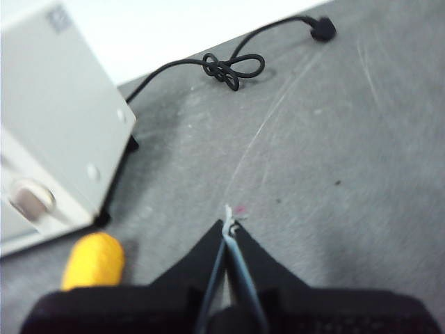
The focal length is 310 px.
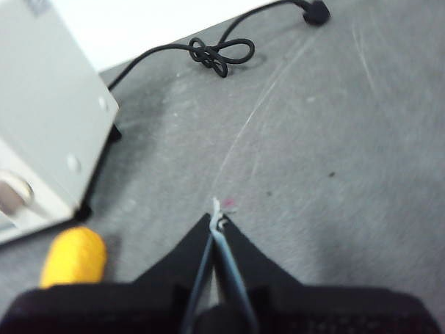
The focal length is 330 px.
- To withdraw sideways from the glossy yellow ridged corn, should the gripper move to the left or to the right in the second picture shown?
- Right.
